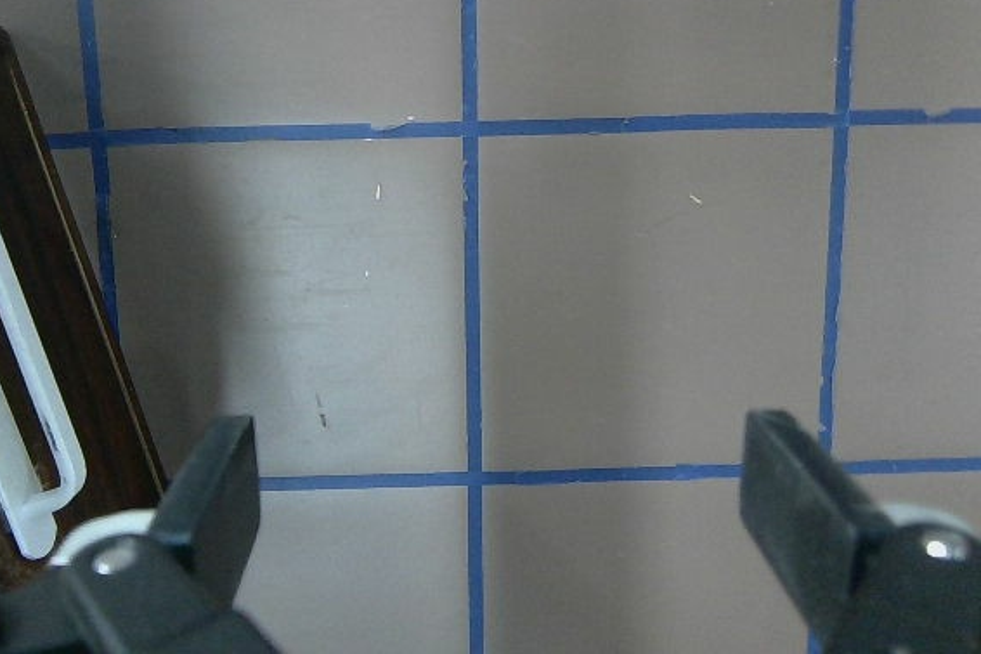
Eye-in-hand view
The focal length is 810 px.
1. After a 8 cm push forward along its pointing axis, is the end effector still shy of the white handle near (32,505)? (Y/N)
Y
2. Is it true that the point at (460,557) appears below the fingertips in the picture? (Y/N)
Y
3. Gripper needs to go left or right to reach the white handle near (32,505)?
left
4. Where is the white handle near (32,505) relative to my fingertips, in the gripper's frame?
20.2 cm left, then 12.6 cm down, then 18.3 cm forward
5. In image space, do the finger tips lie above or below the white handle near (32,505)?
above
